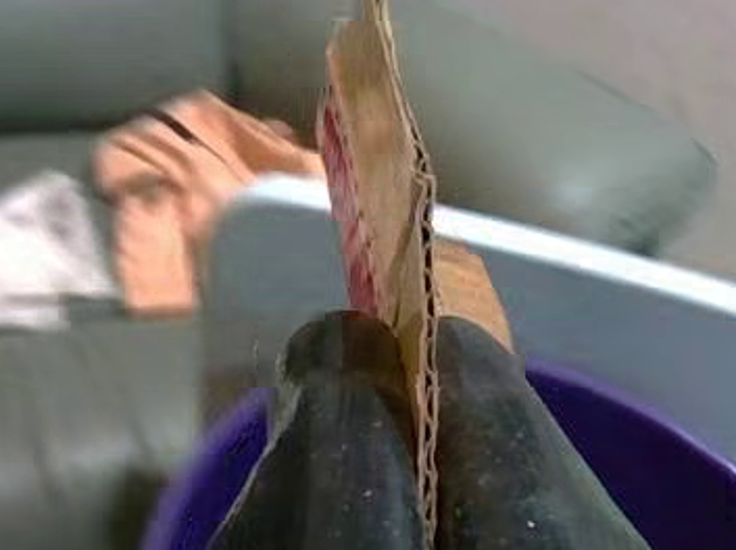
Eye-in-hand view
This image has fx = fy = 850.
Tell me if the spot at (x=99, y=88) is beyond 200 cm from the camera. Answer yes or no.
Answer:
no
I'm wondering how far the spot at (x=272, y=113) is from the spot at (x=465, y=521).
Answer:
86.7 cm
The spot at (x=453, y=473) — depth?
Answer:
6.6 cm
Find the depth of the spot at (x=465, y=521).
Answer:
6.2 cm
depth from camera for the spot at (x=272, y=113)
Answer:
90.1 cm
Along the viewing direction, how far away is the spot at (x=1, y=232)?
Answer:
67.5 cm
